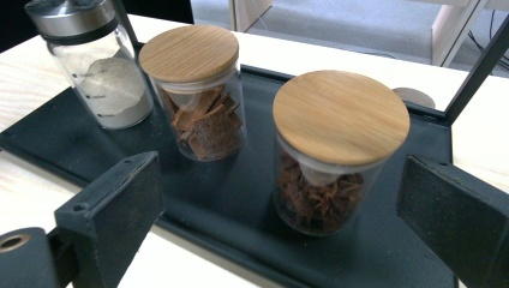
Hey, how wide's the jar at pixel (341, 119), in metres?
Roughly 0.055 metres.
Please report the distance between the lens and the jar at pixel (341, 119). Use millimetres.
About 130 millimetres.
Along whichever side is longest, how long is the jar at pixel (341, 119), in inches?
It's about 3.9 inches long.
